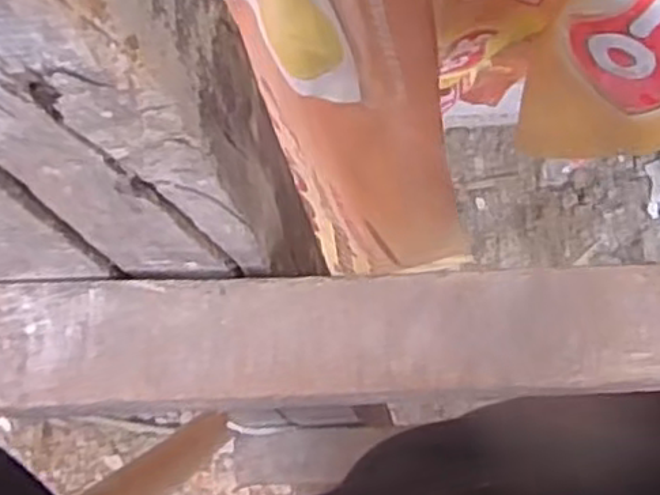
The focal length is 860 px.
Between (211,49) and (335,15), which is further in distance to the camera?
(335,15)

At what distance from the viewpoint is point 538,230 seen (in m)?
2.287

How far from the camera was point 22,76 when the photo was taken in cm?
17.5

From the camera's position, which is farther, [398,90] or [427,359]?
[398,90]

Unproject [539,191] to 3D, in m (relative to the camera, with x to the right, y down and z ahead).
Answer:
(0.574, -0.155, 2.274)

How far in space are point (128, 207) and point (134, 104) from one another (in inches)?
2.32

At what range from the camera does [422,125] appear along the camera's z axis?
26.27 inches

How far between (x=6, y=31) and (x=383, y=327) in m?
0.153

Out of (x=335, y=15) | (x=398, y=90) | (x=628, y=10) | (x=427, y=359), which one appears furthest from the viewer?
(x=398, y=90)

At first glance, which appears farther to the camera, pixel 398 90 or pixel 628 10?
pixel 398 90

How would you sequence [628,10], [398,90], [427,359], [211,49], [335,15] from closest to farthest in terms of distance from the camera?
1. [211,49]
2. [427,359]
3. [628,10]
4. [335,15]
5. [398,90]

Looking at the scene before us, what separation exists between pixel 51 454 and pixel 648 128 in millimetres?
2159

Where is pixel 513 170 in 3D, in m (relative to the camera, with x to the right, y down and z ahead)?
(0.501, -0.209, 2.270)

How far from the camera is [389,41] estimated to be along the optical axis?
56.5 cm

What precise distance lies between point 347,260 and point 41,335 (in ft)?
3.084

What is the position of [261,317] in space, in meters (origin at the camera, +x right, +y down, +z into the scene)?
(-0.020, 0.022, 0.286)

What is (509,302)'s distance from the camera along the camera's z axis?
0.274 metres

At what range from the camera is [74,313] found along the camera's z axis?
0.295 m

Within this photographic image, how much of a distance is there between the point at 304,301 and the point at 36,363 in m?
0.086

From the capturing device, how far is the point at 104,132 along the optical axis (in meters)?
0.198

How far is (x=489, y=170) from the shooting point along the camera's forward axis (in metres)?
2.284

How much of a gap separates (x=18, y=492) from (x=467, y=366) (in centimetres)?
14.9

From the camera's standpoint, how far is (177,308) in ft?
0.955
